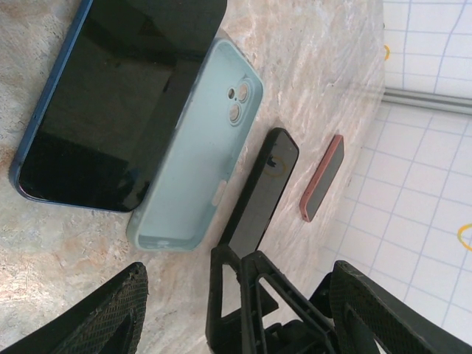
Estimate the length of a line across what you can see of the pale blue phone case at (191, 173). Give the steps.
Physical size ≈ 15.7 cm
Edges: (157, 249), (245, 59)
Apparent size = √((245 − 157)² + (249 − 59)²) = 209 px
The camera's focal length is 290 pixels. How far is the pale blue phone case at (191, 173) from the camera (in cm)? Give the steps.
Depth = focal length × physical size ÷ apparent size = 290 × 15.7 ÷ 209 = 21.8 cm
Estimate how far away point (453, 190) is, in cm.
67.8
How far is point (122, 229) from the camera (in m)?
0.179
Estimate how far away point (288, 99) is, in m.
0.308
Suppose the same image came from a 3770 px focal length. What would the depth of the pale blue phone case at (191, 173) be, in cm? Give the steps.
Depth = focal length × physical size ÷ apparent size = 3770 × 15.7 ÷ 209 = 283.2 cm
